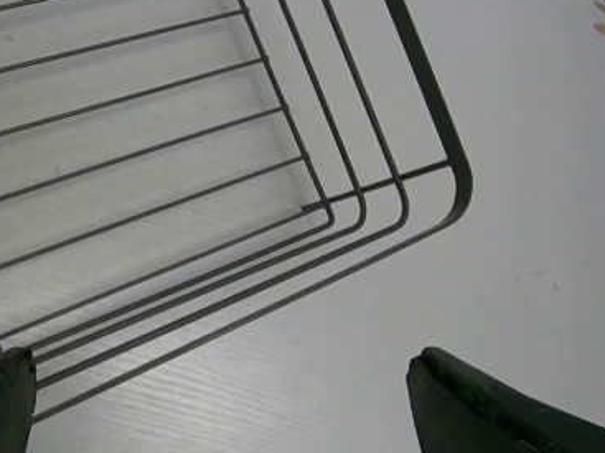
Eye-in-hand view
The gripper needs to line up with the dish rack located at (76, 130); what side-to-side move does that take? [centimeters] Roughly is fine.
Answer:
The arm's lateral step to align the jaws with the dish rack located at (76, 130) is 8 cm to the left.
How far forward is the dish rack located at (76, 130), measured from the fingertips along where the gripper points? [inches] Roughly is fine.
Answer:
The forward offset of the dish rack located at (76, 130) from the gripper's fingertips along the tool axis is 8 in.
